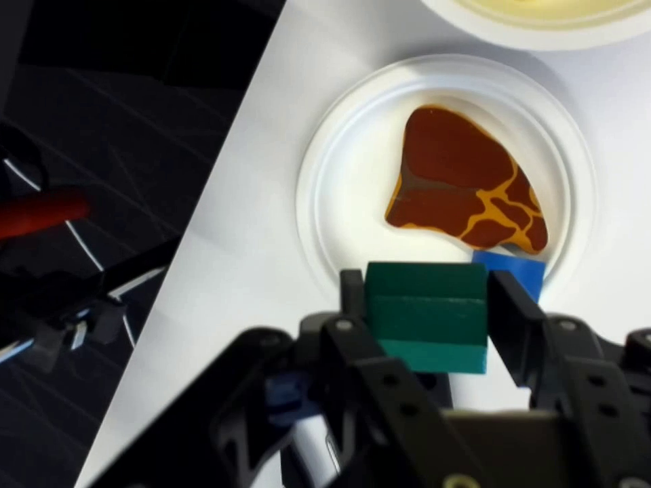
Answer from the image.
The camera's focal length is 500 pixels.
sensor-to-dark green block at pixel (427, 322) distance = 165 millimetres
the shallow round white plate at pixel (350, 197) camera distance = 269 millimetres
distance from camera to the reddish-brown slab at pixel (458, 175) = 244 millimetres
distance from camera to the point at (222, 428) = 91 millimetres
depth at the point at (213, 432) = 89 millimetres
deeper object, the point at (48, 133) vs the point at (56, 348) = the point at (48, 133)
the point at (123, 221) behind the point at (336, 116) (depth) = 908 millimetres
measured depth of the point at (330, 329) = 124 millimetres
